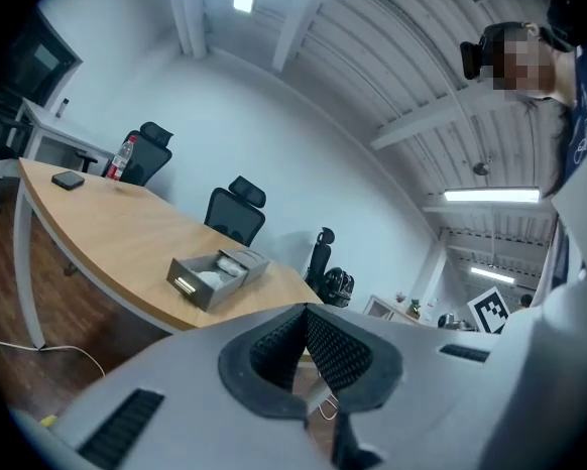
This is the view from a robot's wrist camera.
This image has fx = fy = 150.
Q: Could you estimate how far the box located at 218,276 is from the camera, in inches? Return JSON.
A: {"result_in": 14}
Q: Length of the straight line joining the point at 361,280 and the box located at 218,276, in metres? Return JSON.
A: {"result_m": 2.45}
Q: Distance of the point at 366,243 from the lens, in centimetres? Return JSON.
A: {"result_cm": 227}
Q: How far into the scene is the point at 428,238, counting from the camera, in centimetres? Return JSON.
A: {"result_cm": 285}
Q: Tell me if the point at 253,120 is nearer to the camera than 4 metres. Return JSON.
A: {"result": true}
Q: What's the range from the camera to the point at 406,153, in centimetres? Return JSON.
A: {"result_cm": 193}
